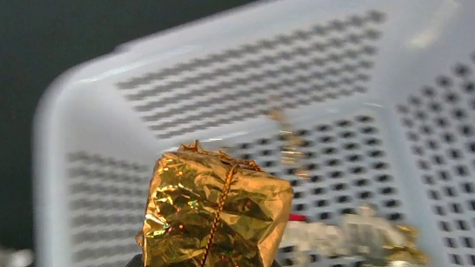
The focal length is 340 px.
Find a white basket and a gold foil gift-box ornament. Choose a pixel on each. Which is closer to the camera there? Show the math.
White basket: pixel (365, 60), depth ≈ 22.3 cm
Gold foil gift-box ornament: pixel (217, 216), depth ≈ 8.6 cm
Depths: 8.6 < 22.3
Closer: gold foil gift-box ornament
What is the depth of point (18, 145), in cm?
35.2
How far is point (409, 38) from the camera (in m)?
0.20
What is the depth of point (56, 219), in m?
0.19
